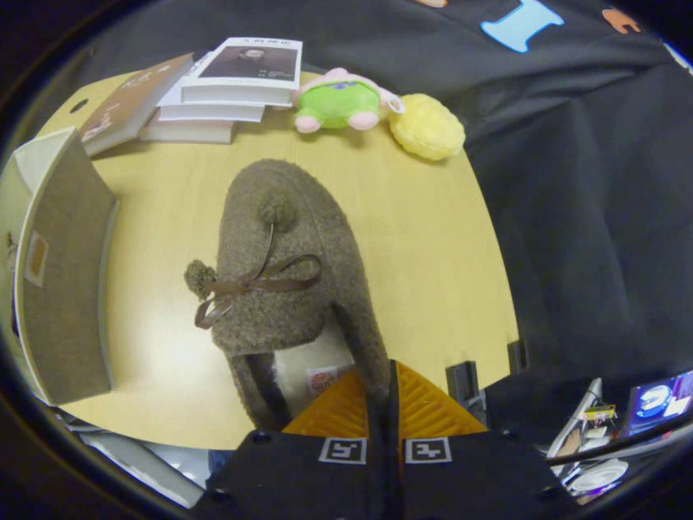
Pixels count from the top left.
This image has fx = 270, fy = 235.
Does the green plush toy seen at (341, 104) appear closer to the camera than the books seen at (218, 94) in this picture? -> no
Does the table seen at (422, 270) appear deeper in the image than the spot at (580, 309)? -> no
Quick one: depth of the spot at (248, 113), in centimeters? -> 31.8 cm
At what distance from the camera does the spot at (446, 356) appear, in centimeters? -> 35.8 cm
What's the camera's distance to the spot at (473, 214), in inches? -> 19.9 in
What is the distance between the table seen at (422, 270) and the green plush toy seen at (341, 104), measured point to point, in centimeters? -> 33.2 cm
